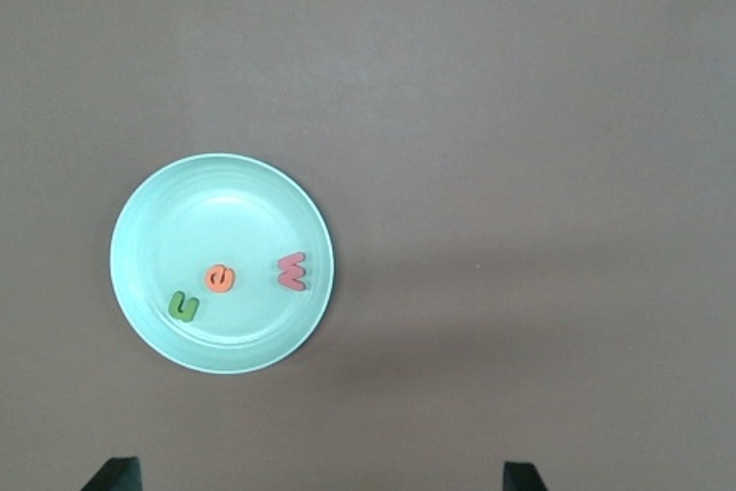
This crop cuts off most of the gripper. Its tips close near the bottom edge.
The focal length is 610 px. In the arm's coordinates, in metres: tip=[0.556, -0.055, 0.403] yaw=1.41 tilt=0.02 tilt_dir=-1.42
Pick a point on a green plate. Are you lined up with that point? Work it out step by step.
Green plate: at (174, 225)
Going straight down, the gripper lands at: (361, 262)
Gap right in the image ≈ -0.171 m
Gap up in the image ≈ 0.036 m
Image right, in the arm's axes = (cos(yaw), sin(yaw)) = (cos(1.41), sin(1.41)) = (0.160, 0.987)
Image up, in the arm's axes = (-sin(yaw), cos(yaw)) = (-0.987, 0.160)
Move = gap right × image right + gap up × image up = -0.171 × (0.160, 0.987) + 0.036 × (-0.987, 0.160) = (-0.063, -0.163) m
Target = tip + move = (0.556, -0.055) + (-0.063, -0.163) = (0.493, -0.218) m
Length of the move = √((-0.063)² + (-0.163)²) = 0.175 m
Lined up (within 0.02 m)? 0.175 ≥ 0.02, so no
